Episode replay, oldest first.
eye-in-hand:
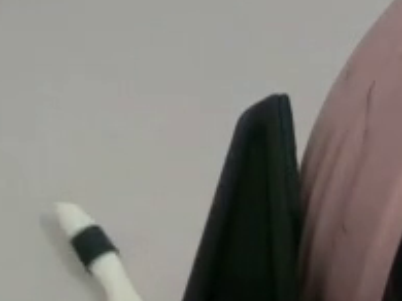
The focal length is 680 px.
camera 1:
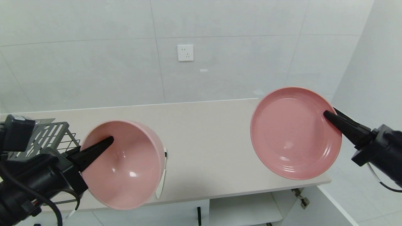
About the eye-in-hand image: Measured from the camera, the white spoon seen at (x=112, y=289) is 16.6 inches away.
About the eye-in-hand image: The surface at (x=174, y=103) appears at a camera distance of 22.6 inches.
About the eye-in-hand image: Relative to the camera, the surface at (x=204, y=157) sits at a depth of 20.8 inches.
